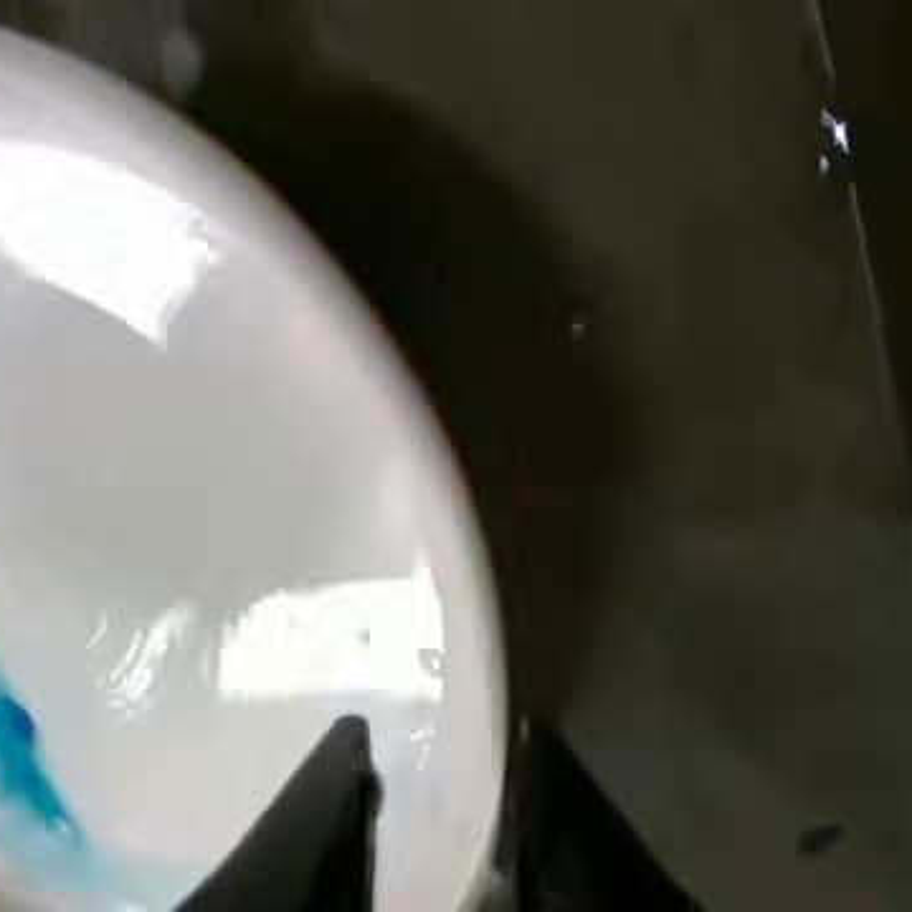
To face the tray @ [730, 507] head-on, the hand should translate 4.1 cm right and 1.5 cm up.
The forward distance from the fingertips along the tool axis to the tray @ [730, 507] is 3.3 cm.
